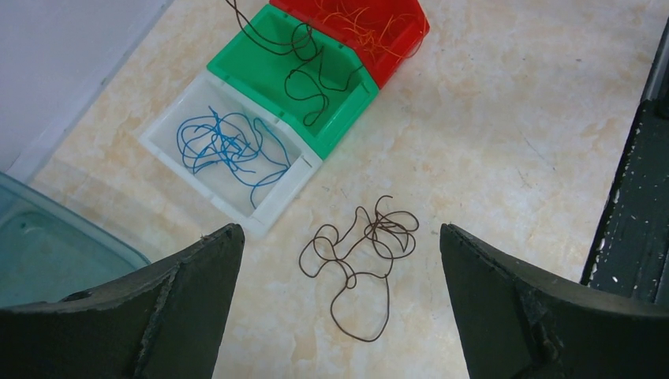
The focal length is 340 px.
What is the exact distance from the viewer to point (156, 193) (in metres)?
0.461

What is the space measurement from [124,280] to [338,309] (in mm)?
333

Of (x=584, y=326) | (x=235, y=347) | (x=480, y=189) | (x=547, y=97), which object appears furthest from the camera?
(x=547, y=97)

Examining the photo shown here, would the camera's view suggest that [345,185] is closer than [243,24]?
Yes

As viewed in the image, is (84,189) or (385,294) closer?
(385,294)

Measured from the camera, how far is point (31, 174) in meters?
0.490

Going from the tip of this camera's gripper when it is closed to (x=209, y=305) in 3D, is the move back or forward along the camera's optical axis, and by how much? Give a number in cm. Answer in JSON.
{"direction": "back", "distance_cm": 3.7}

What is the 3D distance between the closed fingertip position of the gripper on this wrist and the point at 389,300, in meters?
0.272

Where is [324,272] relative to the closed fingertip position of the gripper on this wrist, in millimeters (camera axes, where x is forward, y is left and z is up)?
(260, 19, -79)

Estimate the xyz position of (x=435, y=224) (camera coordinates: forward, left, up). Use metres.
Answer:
(0.414, -0.116, -0.043)

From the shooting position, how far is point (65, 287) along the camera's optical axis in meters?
0.431

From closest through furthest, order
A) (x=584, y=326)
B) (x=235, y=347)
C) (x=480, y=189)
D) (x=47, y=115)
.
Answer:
1. (x=584, y=326)
2. (x=235, y=347)
3. (x=480, y=189)
4. (x=47, y=115)

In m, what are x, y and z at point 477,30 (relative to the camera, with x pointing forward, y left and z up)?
(0.492, -0.200, 0.231)

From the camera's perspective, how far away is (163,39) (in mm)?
544

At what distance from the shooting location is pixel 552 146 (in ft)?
1.407

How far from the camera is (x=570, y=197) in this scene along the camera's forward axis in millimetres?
408

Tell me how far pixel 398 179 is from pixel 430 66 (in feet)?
0.576

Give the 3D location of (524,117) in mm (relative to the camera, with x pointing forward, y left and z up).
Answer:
(444, -242, 95)

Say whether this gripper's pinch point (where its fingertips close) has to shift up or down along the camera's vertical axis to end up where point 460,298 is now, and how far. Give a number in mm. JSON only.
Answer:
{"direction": "down", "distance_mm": 20}

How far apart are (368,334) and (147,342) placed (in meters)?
0.341

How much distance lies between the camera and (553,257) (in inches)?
15.31

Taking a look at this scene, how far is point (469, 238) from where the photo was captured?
124 millimetres

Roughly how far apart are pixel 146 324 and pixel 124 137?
0.508m

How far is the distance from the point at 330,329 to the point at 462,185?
0.235m

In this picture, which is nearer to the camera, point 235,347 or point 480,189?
point 235,347

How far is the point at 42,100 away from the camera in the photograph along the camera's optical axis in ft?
1.590

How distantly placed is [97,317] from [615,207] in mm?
500
